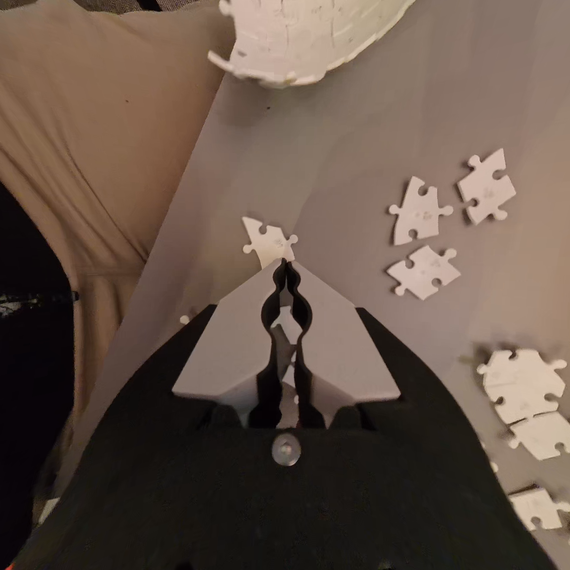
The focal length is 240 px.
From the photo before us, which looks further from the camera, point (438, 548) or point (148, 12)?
point (148, 12)

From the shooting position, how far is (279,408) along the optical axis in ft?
0.540

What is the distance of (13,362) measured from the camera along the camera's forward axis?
0.160 metres

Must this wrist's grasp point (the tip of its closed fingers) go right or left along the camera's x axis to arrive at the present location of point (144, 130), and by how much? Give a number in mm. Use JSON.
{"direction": "left", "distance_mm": 124}

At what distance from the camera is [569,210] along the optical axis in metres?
0.134

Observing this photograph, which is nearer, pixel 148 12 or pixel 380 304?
pixel 380 304

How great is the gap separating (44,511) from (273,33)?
0.388 metres

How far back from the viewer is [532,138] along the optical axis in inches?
5.30

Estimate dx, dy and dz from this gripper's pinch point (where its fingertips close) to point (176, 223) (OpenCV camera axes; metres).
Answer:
(-0.077, -0.028, 0.016)

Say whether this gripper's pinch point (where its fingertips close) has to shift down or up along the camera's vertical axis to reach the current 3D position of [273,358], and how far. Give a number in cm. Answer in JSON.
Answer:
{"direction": "down", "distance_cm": 3.8}

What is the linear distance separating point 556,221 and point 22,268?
1.116 ft

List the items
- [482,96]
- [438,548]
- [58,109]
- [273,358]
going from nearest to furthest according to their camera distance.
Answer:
[438,548] < [273,358] < [482,96] < [58,109]

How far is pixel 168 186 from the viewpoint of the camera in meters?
0.230

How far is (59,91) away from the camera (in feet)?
0.626

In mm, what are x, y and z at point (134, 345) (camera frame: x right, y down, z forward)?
(-112, 45, 178)

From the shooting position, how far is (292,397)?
16.3 centimetres

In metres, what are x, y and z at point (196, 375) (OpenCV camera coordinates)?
(-0.025, 0.026, 0.069)

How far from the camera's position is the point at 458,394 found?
147mm

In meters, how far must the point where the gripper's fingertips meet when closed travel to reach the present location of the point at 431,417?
0.111

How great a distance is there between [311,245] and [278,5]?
13.1 cm

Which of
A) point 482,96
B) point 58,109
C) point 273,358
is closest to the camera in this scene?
point 273,358

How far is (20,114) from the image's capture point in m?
0.186

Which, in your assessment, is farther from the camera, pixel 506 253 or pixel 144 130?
pixel 144 130

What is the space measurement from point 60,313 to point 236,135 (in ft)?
0.623

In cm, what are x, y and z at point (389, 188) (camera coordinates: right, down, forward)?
(6.4, -5.9, 14.7)

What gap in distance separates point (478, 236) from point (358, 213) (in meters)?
0.070

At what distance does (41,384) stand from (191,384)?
19.4 centimetres
